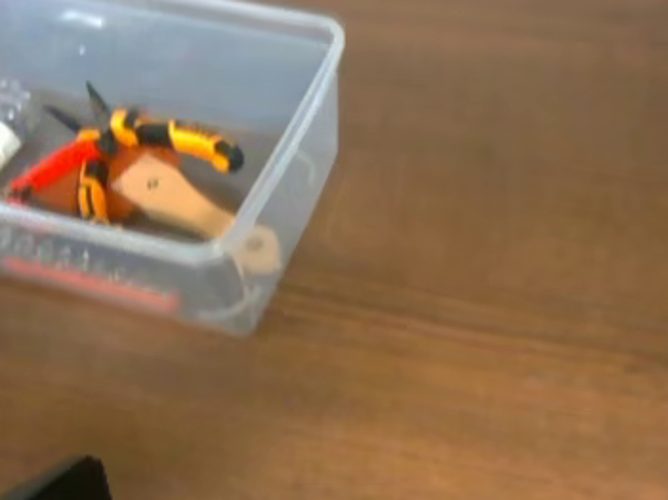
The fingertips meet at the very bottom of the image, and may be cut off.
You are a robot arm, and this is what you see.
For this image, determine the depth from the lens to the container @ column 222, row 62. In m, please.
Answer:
0.415
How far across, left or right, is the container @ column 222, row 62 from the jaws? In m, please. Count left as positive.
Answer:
0.123
